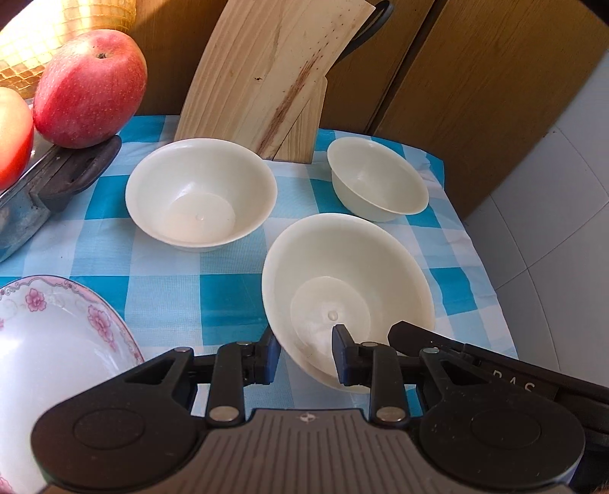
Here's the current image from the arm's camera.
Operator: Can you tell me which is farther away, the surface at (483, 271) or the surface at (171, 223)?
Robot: The surface at (483, 271).
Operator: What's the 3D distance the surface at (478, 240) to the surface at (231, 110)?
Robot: 627 millimeters.
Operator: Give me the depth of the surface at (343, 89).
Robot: 315 millimeters.
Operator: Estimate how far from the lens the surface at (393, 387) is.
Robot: 72 millimeters.
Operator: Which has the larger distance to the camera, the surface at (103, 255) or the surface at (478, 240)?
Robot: The surface at (478, 240).
